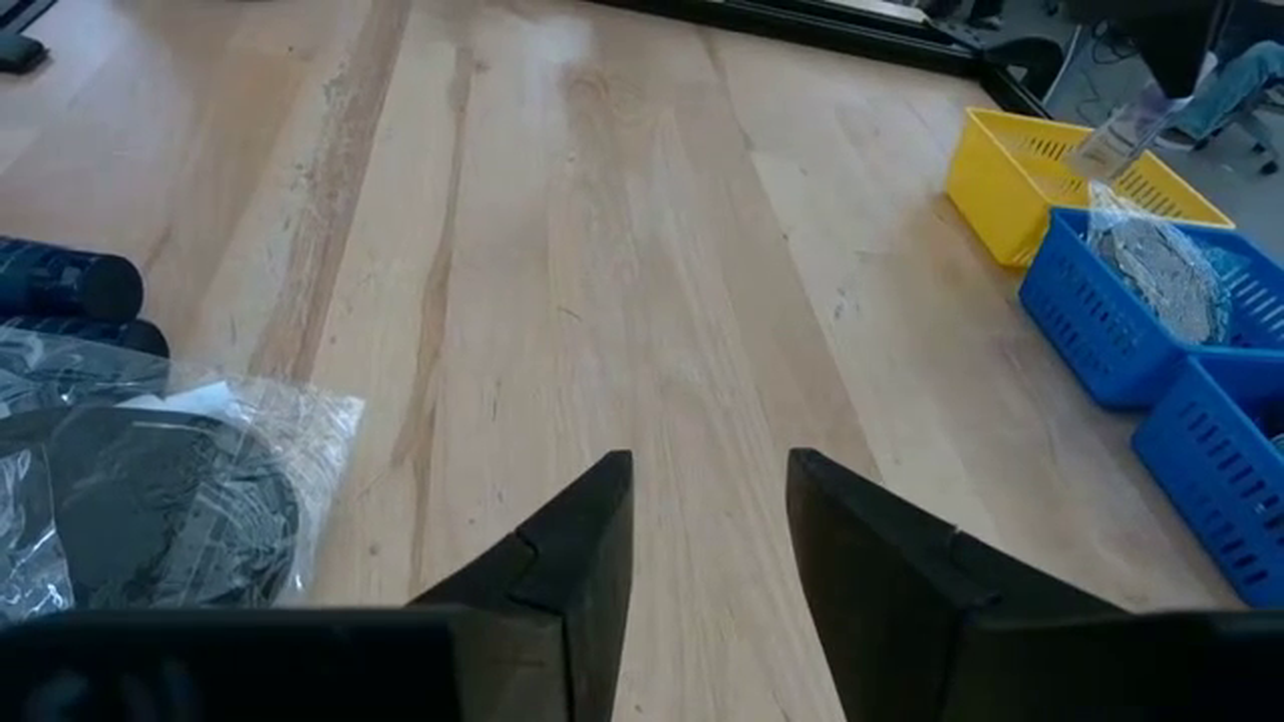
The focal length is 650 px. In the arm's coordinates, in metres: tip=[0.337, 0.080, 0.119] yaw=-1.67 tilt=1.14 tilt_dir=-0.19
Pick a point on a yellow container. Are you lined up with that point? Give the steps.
Yellow container: pixel (1010, 181)
Spot straight below the gripper: (601, 704)
Error right in the image ≈ 0.234 m
Error up in the image ≈ 0.300 m
Image right, in the arm's axes = (cos(yaw), sin(yaw)) = (cos(-1.67), sin(-1.67)) = (-0.099, -0.995)
Image up, in the arm's axes = (-sin(yaw), cos(yaw)) = (0.995, -0.099)
Move = error right × image right + error up × image up = 0.234 × (-0.099, -0.995) + 0.300 × (0.995, -0.099) = (0.275, -0.263) m
New position = tip + move = (0.337, 0.080) + (0.275, -0.263) = (0.612, -0.183) m
Length of the move = √(0.275² + (-0.263)²) = 0.381 m
Lined up (within 0.02 m)? 0.381 ≥ 0.02, so no
